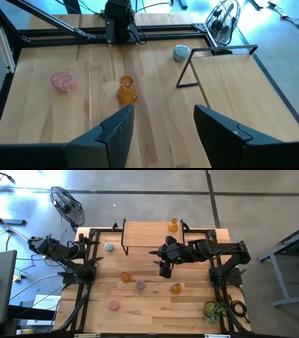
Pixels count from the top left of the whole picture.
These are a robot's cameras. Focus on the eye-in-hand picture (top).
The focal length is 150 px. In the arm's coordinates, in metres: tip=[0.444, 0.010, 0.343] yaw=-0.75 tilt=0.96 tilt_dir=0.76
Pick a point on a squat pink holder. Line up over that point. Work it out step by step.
Squat pink holder: at (63, 80)
Going straight down, the gripper lands at: (146, 165)
Error right in the picture ≈ -0.255 m
Error up in the picture ≈ 0.215 m
Picture right, in the arm's axes = (cos(yaw), sin(yaw)) = (cos(-0.75), sin(-0.75)) = (0.732, -0.682)
Picture up, in the arm's axes = (-sin(yaw), cos(yaw)) = (0.682, 0.732)
Move = error right × picture right + error up × picture up = -0.255 × (0.732, -0.682) + 0.215 × (0.682, 0.732) = (-0.040, 0.331) m
Target = tip + move = (0.444, 0.010) + (-0.040, 0.331) = (0.404, 0.341) m
Distance to move = √((-0.040)² + 0.331²) = 0.333 m
Lined up already (within 0.02 m)? 0.333 ≥ 0.02, so no
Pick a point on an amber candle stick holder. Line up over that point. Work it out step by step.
Amber candle stick holder: at (126, 89)
Going straight down, the gripper lands at: (146, 165)
Error right in the picture ≈ -0.067 m
Error up in the picture ≈ 0.192 m
Picture right, in the arm's axes = (cos(yaw), sin(yaw)) = (cos(-0.75), sin(-0.75)) = (0.732, -0.682)
Picture up, in the arm's axes = (-sin(yaw), cos(yaw)) = (0.682, 0.732)
Move = error right × picture right + error up × picture up = -0.067 × (0.732, -0.682) + 0.192 × (0.682, 0.732) = (0.082, 0.186) m
Target = tip + move = (0.444, 0.010) + (0.082, 0.186) = (0.526, 0.196) m
Distance to move = √(0.082² + 0.186²) = 0.203 m
Lined up already (within 0.02 m)? 0.203 ≥ 0.02, so no
